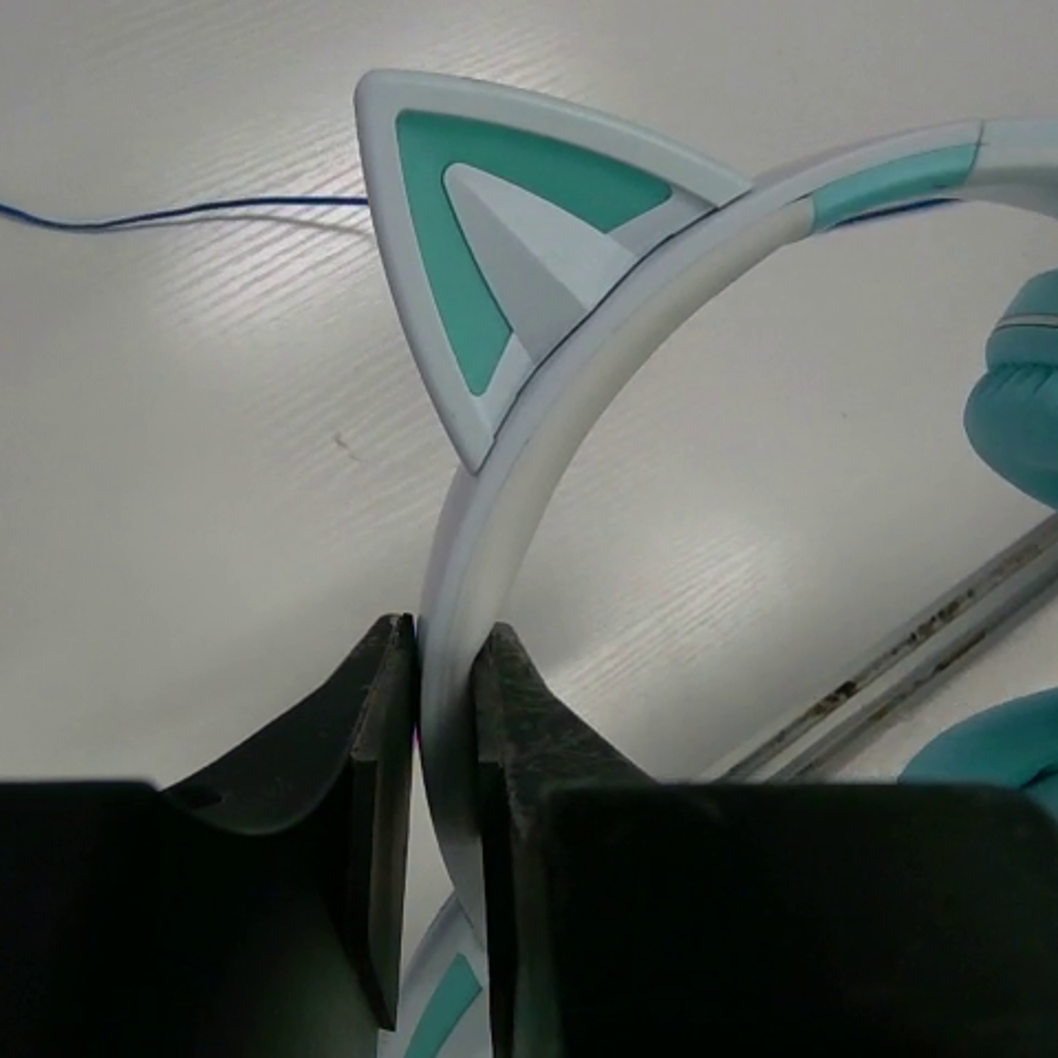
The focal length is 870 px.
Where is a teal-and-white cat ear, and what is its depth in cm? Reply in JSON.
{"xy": [514, 199], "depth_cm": 11.1}
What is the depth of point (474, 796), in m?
0.128
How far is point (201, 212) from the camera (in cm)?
30.4
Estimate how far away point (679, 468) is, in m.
0.350
